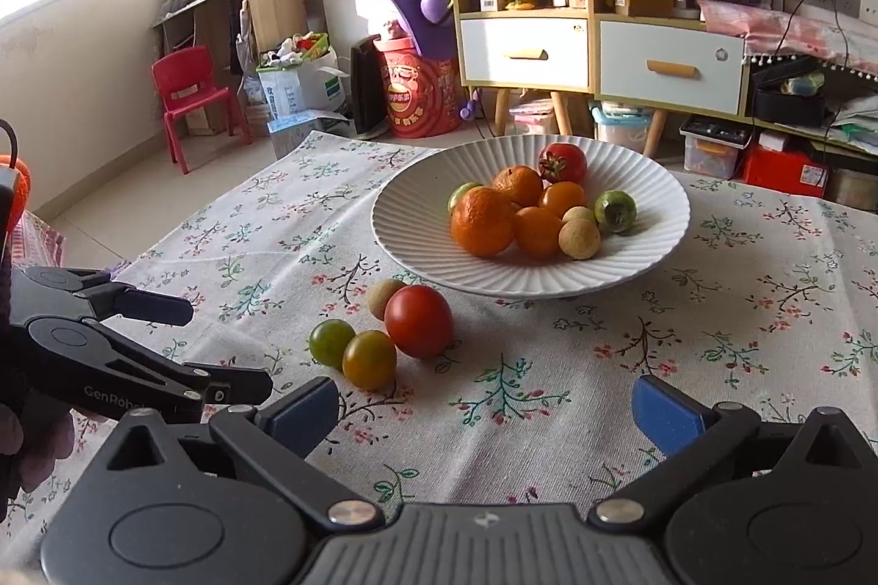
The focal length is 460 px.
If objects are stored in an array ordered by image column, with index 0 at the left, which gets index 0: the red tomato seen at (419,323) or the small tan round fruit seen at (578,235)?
the red tomato
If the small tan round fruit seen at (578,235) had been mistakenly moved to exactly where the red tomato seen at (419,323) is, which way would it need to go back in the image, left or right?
right
